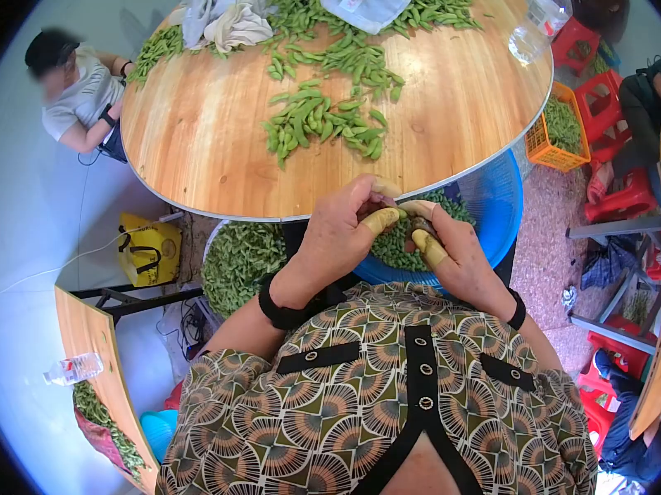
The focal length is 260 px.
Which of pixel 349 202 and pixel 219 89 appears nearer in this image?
pixel 349 202

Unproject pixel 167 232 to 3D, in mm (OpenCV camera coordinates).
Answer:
(-871, -77, 1150)

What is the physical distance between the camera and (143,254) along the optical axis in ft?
3.181

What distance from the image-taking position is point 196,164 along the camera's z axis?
0.380 m

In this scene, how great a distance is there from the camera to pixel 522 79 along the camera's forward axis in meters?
0.275

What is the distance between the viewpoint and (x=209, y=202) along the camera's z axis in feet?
1.227

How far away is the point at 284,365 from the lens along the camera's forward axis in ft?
0.702

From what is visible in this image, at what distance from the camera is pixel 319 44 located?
13.72 inches

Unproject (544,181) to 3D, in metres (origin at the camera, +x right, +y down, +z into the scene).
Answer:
(1.109, -0.343, 0.939)

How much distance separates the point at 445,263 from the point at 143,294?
151.6 centimetres

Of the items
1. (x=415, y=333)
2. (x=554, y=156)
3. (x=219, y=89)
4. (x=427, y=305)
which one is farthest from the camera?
(x=554, y=156)

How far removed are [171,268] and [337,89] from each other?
121.9 cm

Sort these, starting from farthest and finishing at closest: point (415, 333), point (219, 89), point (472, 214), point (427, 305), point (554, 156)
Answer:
point (554, 156) > point (472, 214) > point (219, 89) > point (427, 305) > point (415, 333)

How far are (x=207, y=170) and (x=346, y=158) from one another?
0.231m

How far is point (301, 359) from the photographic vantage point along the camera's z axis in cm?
21.2

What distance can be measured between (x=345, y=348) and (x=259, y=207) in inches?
9.16

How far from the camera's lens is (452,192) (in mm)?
557

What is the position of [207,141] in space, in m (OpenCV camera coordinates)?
(-0.216, -0.183, 0.377)

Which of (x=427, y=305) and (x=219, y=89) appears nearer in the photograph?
(x=427, y=305)

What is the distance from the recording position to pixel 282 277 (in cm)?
25.2

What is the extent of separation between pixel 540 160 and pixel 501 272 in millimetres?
920

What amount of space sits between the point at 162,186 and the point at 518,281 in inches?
52.96

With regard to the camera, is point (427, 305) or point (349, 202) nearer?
point (349, 202)
